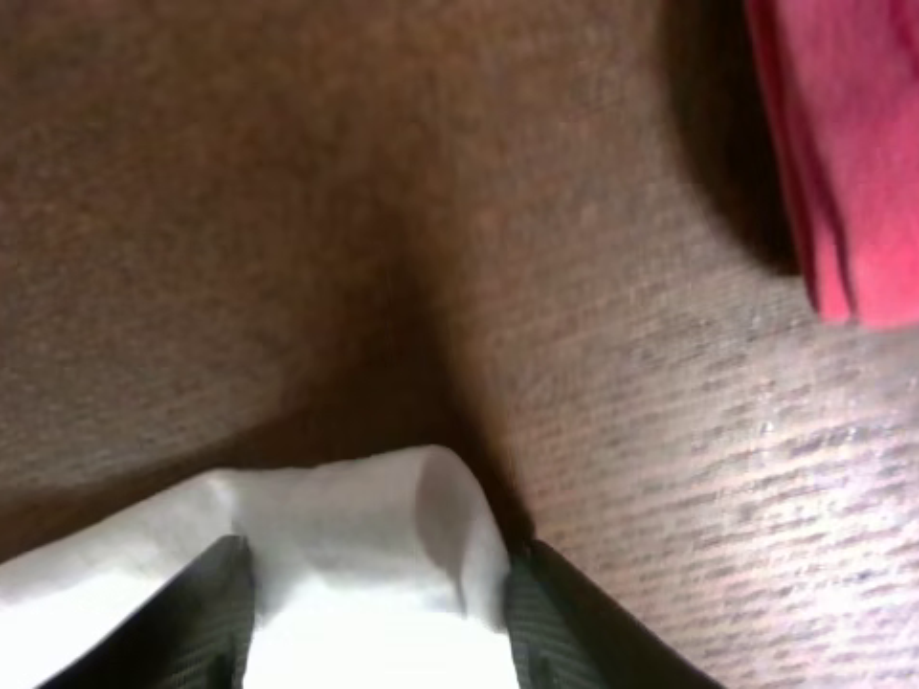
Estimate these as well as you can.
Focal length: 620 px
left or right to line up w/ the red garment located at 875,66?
Right.
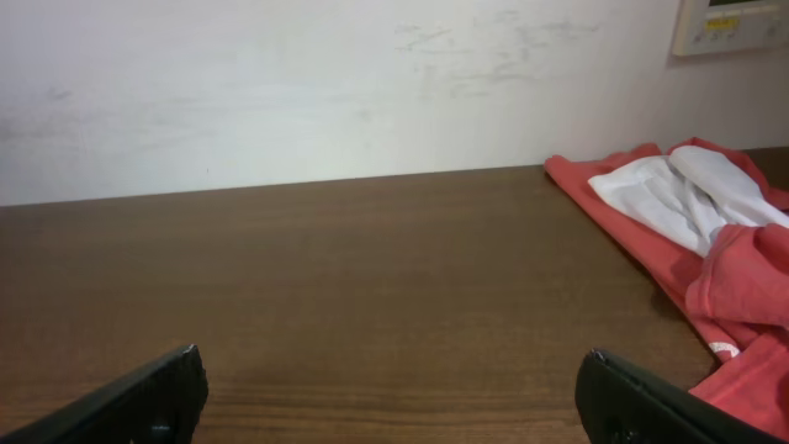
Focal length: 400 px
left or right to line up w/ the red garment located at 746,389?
Right.
